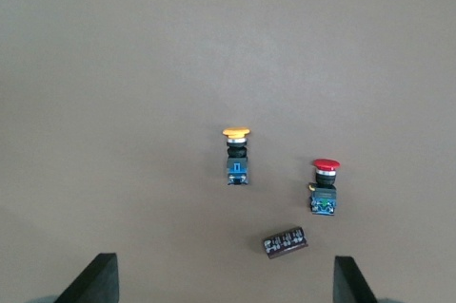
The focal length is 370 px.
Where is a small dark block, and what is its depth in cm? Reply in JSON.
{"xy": [286, 242], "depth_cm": 53.6}
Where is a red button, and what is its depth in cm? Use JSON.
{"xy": [325, 185], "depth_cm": 53.5}
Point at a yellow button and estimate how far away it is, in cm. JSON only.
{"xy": [237, 154], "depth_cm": 52.6}
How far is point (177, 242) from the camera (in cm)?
56.5
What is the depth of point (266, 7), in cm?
54.1
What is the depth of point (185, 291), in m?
0.57
